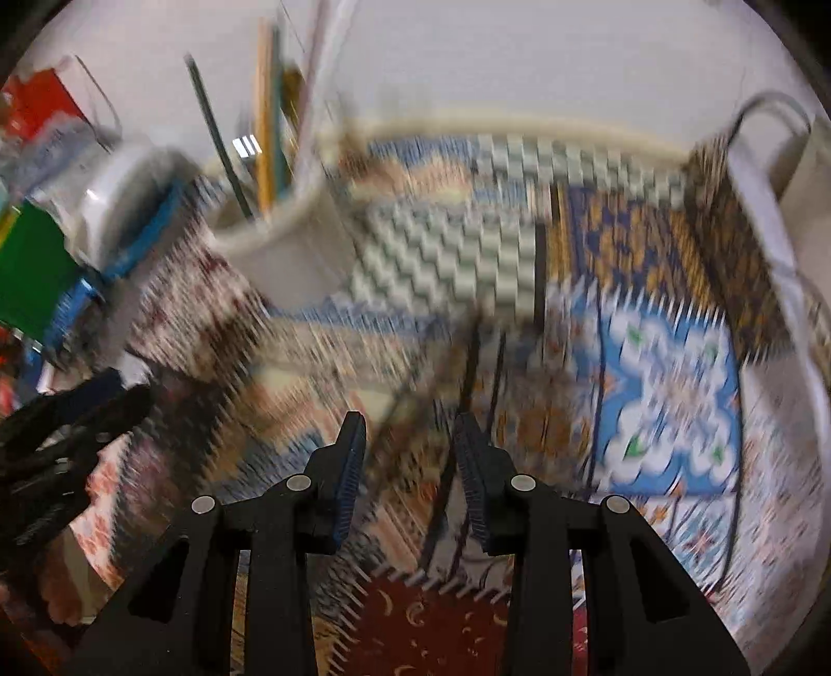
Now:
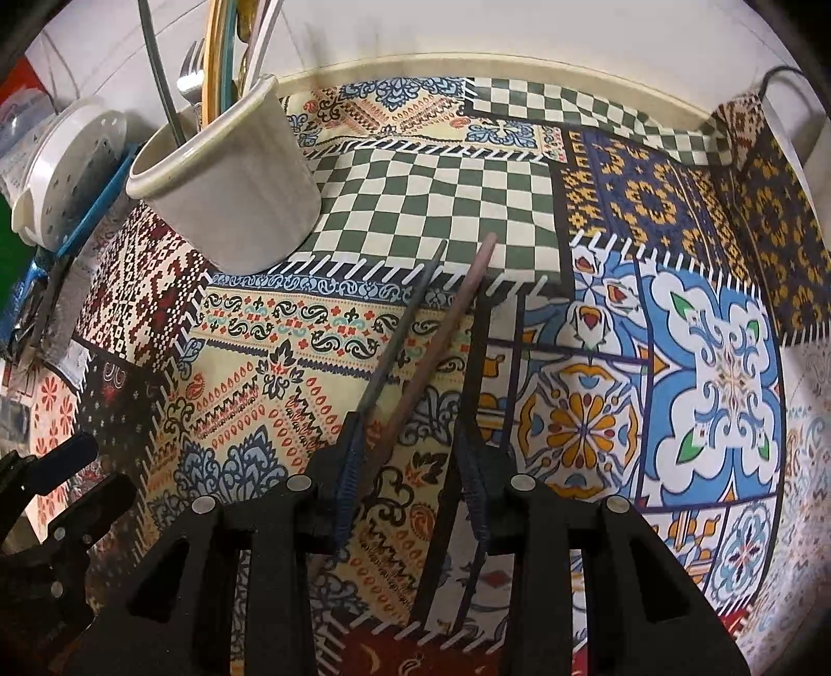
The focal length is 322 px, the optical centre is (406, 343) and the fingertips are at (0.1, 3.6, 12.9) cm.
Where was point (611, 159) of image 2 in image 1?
[590, 214]
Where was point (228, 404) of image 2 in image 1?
[288, 410]
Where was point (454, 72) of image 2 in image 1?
[461, 130]
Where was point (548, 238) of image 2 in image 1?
[528, 287]
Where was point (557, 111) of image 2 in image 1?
[547, 168]
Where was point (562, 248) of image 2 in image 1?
[537, 294]
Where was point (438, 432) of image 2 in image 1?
[441, 431]
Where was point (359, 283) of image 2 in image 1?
[386, 320]
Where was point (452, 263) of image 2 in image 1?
[454, 307]
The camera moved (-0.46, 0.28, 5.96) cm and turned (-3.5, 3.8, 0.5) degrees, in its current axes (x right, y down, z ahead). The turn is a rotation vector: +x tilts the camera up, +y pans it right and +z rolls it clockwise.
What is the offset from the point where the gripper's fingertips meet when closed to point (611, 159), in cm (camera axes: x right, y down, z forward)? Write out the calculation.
In image 1: (590, 214)
Lens distortion: too large to triangulate
Depth by eye ≈ 16.4 cm
Right of the camera ≈ 14.4 cm
Down from the camera ≈ -13.0 cm
From the fingertips = (right, down, depth) - fingertips = (14.4, -13.0, 16.4) - (0.1, 3.6, 12.9) = (14.3, -16.6, 3.5) cm
Is that point where the fingertips would close? no
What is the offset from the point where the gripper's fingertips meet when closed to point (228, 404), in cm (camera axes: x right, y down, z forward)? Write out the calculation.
In image 1: (288, 410)
Lens distortion: too large to triangulate
Depth by eye ≈ 14.2 cm
Right of the camera ≈ -8.9 cm
Down from the camera ≈ 3.0 cm
From the fingertips = (right, down, depth) - fingertips = (-8.9, 3.0, 14.2) - (0.1, 3.6, 12.9) = (-9.0, -0.6, 1.3) cm
Is that point where the fingertips would close? no
